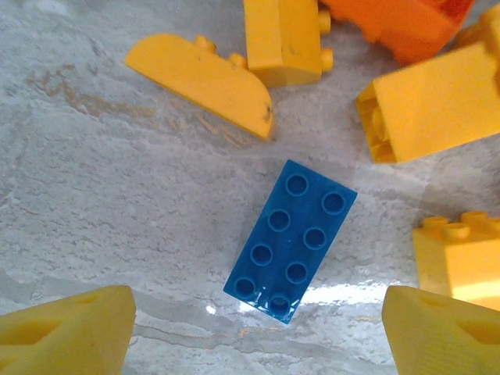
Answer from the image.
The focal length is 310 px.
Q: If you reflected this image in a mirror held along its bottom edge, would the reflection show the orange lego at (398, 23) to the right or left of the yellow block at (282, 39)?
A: right
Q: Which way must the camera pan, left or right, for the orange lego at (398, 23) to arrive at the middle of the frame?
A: right
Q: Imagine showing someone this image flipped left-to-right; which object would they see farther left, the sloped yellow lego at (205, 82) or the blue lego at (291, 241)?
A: the blue lego
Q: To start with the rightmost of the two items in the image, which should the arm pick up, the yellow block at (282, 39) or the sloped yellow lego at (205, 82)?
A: the yellow block
